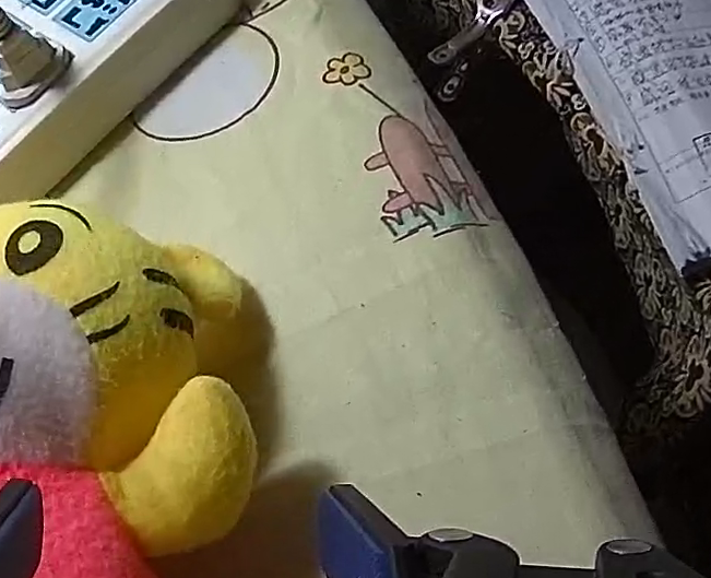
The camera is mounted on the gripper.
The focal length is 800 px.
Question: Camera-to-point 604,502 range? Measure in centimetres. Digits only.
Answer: 20.6

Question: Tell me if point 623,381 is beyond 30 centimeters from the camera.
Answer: yes

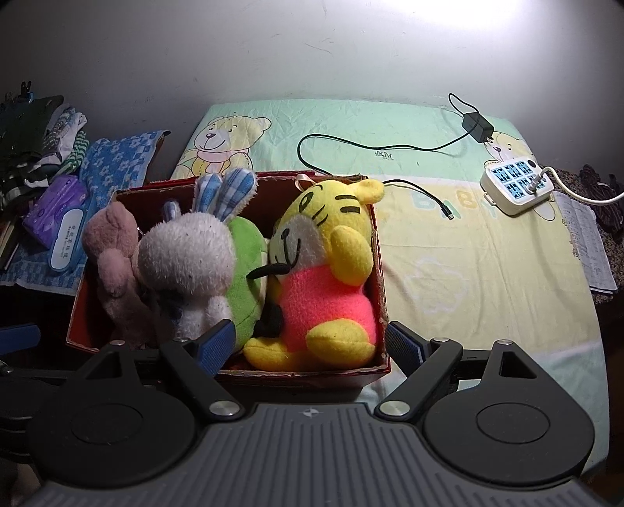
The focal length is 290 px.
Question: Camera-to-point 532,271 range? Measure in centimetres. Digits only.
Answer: 36.5

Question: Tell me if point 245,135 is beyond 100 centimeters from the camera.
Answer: no

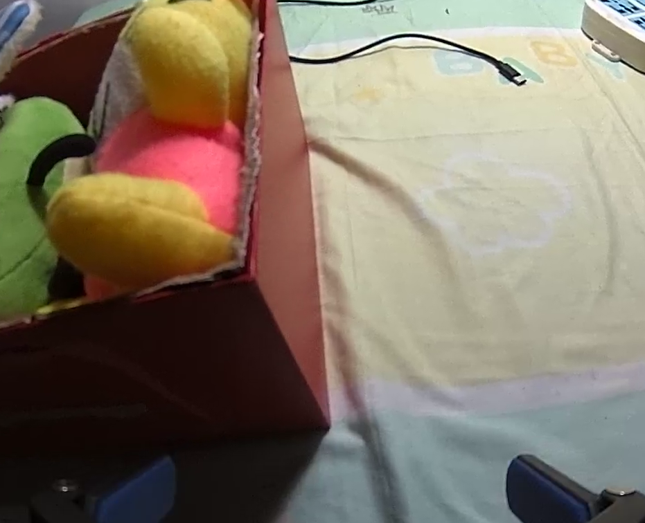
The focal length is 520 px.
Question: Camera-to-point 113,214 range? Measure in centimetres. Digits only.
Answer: 12.6

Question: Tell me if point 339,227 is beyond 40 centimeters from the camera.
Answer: no

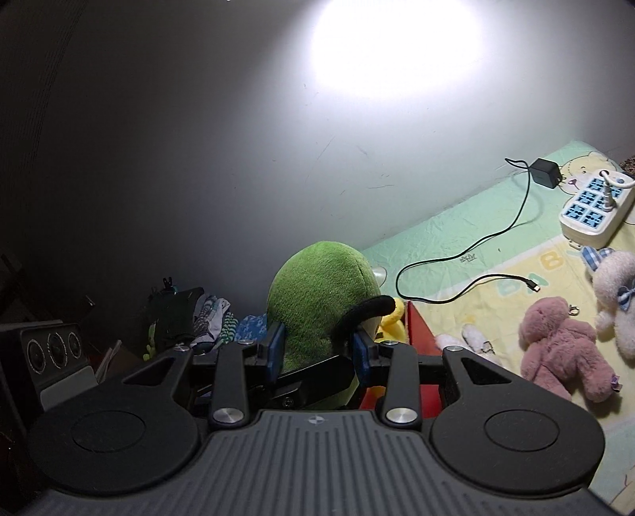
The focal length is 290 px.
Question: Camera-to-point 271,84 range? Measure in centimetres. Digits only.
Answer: 58.0

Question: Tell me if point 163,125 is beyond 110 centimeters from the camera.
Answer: no

